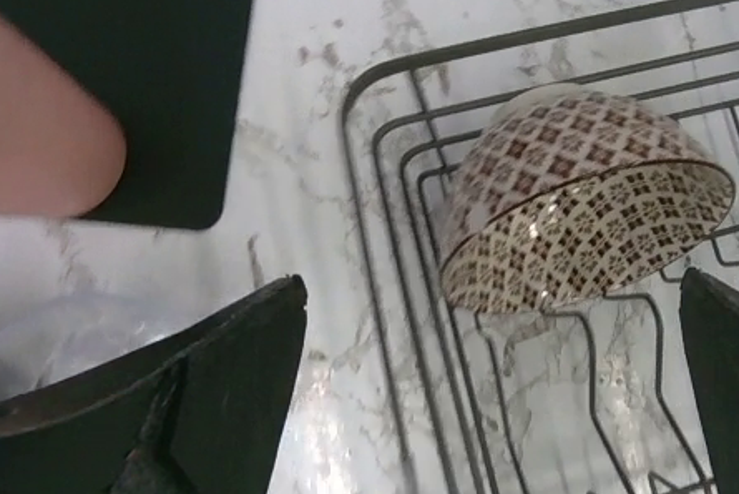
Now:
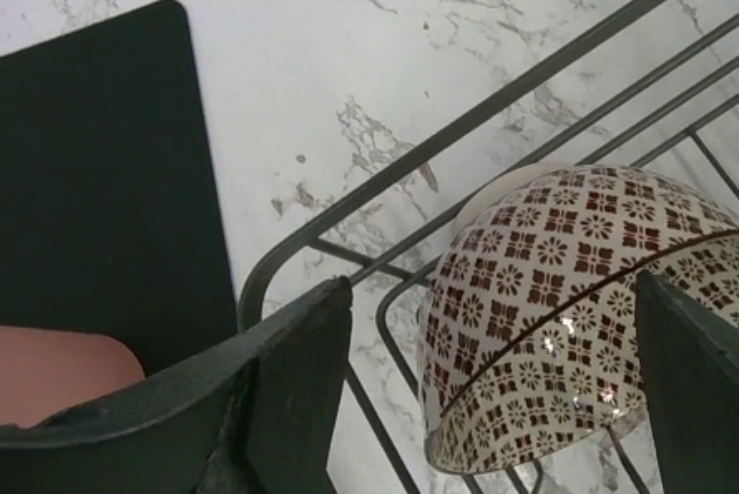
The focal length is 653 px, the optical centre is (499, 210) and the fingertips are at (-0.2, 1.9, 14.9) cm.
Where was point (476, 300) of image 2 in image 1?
[508, 166]
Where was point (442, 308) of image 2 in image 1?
[479, 168]
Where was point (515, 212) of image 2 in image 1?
[549, 111]
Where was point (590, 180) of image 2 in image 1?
[610, 102]
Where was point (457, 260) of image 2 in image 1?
[497, 137]
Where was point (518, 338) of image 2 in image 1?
[535, 195]
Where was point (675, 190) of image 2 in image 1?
[670, 125]
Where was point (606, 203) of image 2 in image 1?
[619, 120]
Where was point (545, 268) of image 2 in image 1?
[564, 153]
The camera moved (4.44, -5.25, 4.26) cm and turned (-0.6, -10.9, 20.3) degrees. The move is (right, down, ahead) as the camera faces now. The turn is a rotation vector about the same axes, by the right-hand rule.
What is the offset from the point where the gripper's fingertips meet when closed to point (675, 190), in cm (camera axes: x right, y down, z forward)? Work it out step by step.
In image 1: (670, 125)
Lens distortion: small
Without the rotation = (670, 125) rotated by (0.6, 10.9, -20.3) degrees = (764, 32)
Parallax in y = 32 - 190 = -158 px
Pixels from centre = 32 - 210 = -178 px
Depth = (focal length * move down - pixels from centre * move ahead) / parallax = (653 * (-5.25) - (-178) * 4.26) / (-158) = (-3428.25 - (-758.28)) / (-158) = -2669.97 / (-158) = 16.9 cm
Right of the camera = (x - centre x) * depth / focal length = (675 - 499) * 16.9 / 653 = 4.6 cm
Down from the camera = (y - centre y) * depth / focal length = (190 - 210) * 16.9 / 653 = -0.5 cm
From the fingertips = (right, down, depth) - fingertips = (4.6, -0.5, 16.9) - (-0.2, 1.9, 14.9) = (4.8, -2.4, 2.0) cm
Between the fingers? no
